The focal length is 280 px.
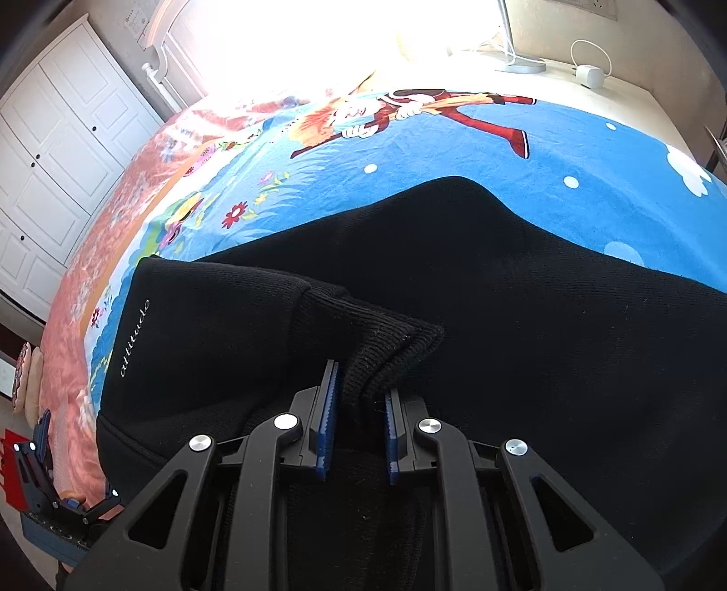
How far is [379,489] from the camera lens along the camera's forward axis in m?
0.10

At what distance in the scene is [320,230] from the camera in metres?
0.16

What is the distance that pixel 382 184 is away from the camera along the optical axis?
0.21 meters

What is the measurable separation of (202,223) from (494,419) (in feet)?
1.20

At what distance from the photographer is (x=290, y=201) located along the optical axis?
0.24 m

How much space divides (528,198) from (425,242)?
0.322 ft

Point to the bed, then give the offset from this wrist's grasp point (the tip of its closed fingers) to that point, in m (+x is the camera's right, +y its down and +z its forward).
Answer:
[455, 149], offset (0.076, -0.168, 0.077)

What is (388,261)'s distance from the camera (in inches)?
5.37

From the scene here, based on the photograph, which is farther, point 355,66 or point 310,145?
point 355,66

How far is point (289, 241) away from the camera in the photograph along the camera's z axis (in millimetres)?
166

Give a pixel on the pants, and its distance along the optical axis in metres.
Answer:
[521, 319], 0.107 metres

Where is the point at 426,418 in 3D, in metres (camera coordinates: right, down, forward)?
(0.019, 0.037, 0.082)

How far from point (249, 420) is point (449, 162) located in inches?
8.99

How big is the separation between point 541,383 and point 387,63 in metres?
0.66

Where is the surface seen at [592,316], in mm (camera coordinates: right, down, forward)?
(101, 6, 94)

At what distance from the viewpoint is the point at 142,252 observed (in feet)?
1.25

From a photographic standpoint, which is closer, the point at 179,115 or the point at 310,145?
the point at 310,145

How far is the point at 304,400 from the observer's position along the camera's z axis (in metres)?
0.09

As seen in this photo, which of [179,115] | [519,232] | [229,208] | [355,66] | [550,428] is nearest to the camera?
[550,428]
